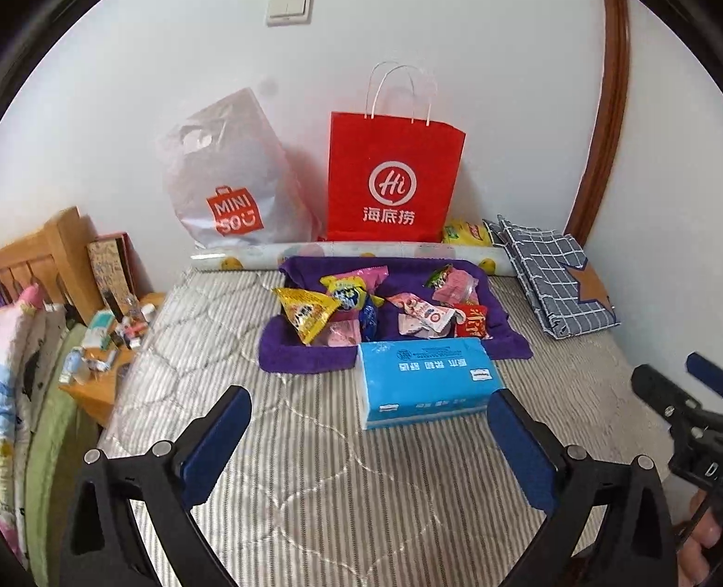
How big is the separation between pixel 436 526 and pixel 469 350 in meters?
0.206

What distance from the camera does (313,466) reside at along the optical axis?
252mm

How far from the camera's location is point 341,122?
407mm

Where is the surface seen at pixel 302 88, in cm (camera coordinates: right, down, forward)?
(-12.0, -41.0, 45.5)

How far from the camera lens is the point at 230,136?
1.143ft

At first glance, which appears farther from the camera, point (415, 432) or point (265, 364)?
point (265, 364)

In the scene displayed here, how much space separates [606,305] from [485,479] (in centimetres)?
50.6

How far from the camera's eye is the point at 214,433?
0.245ft

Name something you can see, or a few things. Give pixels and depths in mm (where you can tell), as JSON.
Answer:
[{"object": "cluttered nightstand", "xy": [104, 360]}, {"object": "red paper bag", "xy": [394, 179], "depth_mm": 478}, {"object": "yellow triangular bag", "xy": [306, 313], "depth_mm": 354}, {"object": "folded checked cloth", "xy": [555, 281], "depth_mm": 505}, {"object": "blue tissue pack", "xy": [424, 381], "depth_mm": 280}, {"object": "purple towel", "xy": [290, 355], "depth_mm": 331}]

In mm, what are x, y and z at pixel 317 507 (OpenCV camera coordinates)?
(-45, 206, 218)

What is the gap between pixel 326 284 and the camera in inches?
17.23

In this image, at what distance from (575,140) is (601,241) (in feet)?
0.950

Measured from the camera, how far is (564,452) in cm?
6.0

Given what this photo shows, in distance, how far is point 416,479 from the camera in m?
0.247

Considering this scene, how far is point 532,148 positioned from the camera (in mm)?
547

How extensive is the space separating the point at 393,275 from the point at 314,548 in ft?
1.434

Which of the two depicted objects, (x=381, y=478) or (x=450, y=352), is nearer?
(x=381, y=478)

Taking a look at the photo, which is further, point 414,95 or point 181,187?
point 414,95
